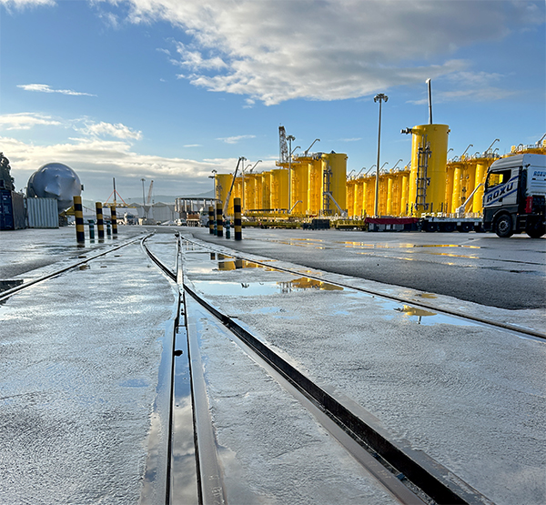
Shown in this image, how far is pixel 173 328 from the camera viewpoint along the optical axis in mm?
2963

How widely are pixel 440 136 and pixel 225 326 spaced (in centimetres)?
4072

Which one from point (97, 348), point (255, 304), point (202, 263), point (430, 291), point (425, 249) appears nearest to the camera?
point (97, 348)

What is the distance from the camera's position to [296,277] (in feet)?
18.9

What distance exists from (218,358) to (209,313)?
1.20 m

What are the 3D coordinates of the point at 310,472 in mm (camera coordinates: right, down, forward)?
(122, 710, 1273)

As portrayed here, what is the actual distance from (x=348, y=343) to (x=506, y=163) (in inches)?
703

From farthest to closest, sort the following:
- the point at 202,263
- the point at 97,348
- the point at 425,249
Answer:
the point at 425,249 → the point at 202,263 → the point at 97,348

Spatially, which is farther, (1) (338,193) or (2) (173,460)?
(1) (338,193)

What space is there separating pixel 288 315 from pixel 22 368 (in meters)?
1.93

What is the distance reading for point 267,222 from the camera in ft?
161

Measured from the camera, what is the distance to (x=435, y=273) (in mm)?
6113

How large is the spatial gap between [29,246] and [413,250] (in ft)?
38.8

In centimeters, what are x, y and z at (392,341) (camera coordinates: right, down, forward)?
(79, 59, 260)

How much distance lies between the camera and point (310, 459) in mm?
1337

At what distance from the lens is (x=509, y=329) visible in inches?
114

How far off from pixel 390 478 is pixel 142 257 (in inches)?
335

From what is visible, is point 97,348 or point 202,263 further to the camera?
point 202,263

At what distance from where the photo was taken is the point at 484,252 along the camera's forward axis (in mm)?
10102

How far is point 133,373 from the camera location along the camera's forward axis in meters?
2.11

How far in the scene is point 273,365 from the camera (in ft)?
7.41

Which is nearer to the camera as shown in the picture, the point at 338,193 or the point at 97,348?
the point at 97,348

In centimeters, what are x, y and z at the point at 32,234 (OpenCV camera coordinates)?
(-1391, -105, 2283)
